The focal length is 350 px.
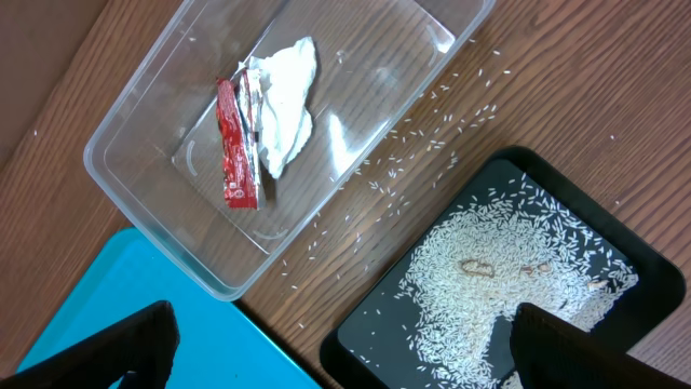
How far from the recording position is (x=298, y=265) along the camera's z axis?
36.9 centimetres

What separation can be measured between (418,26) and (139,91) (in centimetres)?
25.5

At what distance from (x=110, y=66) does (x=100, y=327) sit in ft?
1.02

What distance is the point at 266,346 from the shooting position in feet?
1.25

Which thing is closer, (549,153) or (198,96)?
(549,153)

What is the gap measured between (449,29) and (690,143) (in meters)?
0.23

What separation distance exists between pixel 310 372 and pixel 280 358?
0.04 metres

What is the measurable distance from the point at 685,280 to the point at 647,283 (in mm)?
27

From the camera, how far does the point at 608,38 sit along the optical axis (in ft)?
0.99

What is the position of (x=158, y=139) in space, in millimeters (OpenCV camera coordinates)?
(-186, -53, 351)

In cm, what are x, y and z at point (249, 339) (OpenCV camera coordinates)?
(-10.2, 16.2, 38.5)

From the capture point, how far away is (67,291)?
427 mm

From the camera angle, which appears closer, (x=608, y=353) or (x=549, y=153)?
(x=608, y=353)

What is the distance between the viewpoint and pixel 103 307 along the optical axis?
1.371ft

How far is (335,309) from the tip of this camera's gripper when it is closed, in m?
0.28

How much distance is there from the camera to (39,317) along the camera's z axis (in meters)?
0.44

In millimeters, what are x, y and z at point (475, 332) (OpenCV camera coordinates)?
(129, 135, 338)

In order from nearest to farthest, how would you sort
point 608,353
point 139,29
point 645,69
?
point 608,353 → point 645,69 → point 139,29

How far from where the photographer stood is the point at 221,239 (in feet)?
1.26

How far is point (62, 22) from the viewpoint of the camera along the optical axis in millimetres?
370

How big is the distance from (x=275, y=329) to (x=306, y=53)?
287 mm

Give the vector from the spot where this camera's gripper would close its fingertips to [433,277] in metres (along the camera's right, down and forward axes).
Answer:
(0.089, 0.047, 0.247)

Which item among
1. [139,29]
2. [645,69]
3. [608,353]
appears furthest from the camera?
[139,29]

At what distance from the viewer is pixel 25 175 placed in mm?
427

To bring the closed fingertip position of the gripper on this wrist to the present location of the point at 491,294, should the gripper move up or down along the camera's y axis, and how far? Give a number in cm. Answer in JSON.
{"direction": "down", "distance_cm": 6.2}

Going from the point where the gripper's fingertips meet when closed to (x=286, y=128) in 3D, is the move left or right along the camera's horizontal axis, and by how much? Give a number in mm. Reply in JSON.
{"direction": "left", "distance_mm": 54}
